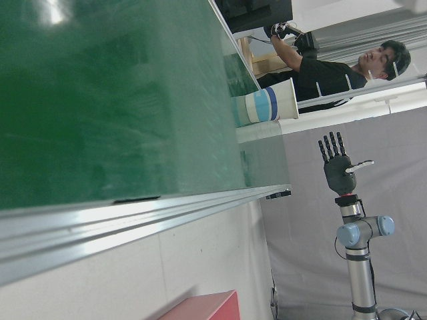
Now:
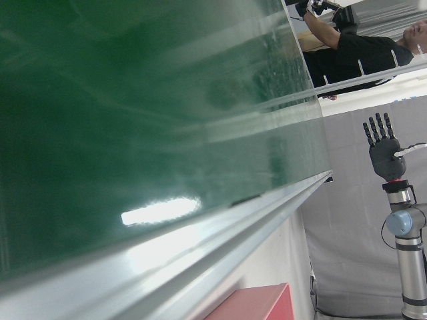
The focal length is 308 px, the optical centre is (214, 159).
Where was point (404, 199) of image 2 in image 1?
[355, 212]
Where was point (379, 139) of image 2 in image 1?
[333, 155]
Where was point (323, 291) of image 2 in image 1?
[283, 302]
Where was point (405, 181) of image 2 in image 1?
[355, 196]
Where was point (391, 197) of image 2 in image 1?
[343, 210]
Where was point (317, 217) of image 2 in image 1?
[278, 230]
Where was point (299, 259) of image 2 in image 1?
[259, 270]
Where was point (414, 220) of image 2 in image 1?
[361, 232]
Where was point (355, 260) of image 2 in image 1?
[313, 271]
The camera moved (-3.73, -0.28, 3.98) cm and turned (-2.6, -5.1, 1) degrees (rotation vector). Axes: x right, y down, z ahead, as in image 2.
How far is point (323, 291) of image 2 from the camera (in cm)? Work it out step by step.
Same point in image 1: (283, 302)
Lens distortion: small
Without the rotation = (283, 302) rotated by (2.6, 5.1, -1) degrees = (313, 287)
Disparity in x = 313 − 323 = -10 px
Pixels from centre = 313 − 214 = 99 px
Depth = (focal length × move right − pixels from centre × move ahead) / disparity = (308 × (-3.73) − 99 × 3.98) / (-10) = (-1148.84 − 394.02) / (-10) = -1542.86 / (-10) = 154.3 cm
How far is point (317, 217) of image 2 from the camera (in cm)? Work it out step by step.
Same point in image 1: (278, 230)
Lens distortion: small
Without the rotation = (278, 230) rotated by (2.6, 5.1, -1) degrees = (308, 215)
Disparity in x = 308 − 317 = -9 px, too small to triangulate
Estimated depth ≈ 158.1 cm
